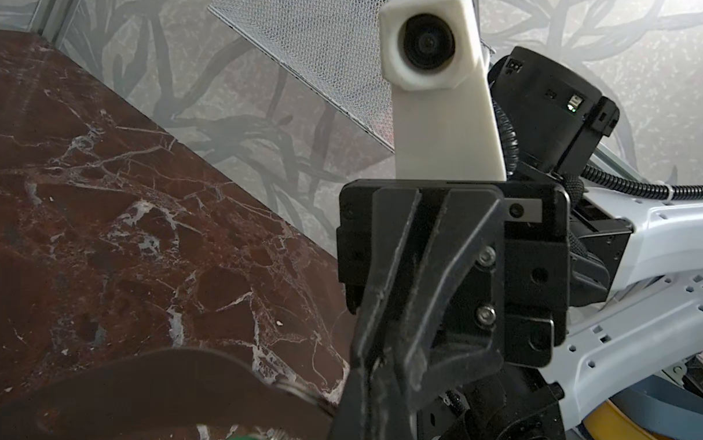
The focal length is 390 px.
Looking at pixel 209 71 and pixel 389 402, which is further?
pixel 209 71

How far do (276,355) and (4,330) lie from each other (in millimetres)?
216

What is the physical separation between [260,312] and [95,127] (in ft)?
1.028

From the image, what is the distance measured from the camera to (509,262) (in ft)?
0.542

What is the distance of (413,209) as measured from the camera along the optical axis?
0.482 ft

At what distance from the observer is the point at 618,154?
1.961 ft

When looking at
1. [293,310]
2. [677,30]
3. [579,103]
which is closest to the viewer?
[579,103]

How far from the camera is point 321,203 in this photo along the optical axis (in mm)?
691

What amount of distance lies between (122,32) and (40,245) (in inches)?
17.38

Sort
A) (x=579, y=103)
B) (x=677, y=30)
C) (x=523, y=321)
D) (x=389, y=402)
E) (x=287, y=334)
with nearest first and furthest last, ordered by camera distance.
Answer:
(x=389, y=402) → (x=523, y=321) → (x=579, y=103) → (x=287, y=334) → (x=677, y=30)

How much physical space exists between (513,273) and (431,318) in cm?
7.2

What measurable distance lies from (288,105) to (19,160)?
1.160 ft

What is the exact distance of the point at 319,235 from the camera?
0.710 m

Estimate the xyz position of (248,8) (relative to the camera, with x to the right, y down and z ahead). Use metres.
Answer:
(-0.153, -0.296, 0.557)

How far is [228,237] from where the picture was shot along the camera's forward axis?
0.514 metres

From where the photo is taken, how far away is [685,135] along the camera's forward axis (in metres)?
0.575

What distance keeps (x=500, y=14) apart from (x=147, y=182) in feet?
1.778

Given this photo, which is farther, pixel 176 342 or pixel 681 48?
pixel 681 48

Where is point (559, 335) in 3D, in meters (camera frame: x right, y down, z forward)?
(0.086, 0.044, 0.164)

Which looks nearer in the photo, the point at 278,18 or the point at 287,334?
the point at 287,334

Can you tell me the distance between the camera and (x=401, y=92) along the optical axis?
0.157 m

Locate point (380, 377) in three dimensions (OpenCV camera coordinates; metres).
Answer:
(0.007, 0.032, 0.092)

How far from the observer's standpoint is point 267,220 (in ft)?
1.964
